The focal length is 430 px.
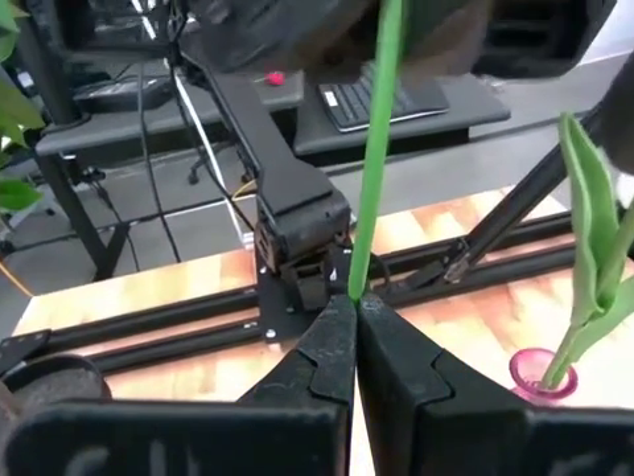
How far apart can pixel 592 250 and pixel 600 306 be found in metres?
0.031

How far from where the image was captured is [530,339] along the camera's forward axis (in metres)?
0.417

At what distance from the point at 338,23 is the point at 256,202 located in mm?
307

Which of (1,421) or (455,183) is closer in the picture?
(1,421)

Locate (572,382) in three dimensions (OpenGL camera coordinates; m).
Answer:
(0.152, -0.086, -0.258)

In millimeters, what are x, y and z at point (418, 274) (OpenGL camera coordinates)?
(111, -40, -476)

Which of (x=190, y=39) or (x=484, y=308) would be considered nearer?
(x=190, y=39)

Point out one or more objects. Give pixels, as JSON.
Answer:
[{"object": "bare green stem", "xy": [358, 271]}]

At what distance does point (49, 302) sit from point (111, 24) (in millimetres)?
557

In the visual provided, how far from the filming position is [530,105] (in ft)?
8.807

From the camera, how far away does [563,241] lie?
50.5 cm

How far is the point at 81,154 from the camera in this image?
0.721 meters

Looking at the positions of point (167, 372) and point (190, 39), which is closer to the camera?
point (190, 39)

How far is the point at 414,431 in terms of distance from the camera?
0.060 m

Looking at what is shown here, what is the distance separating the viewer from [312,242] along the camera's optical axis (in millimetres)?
395

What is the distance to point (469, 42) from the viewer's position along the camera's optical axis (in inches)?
5.08

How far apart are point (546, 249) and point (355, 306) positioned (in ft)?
1.527

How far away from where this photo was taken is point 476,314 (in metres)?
0.453
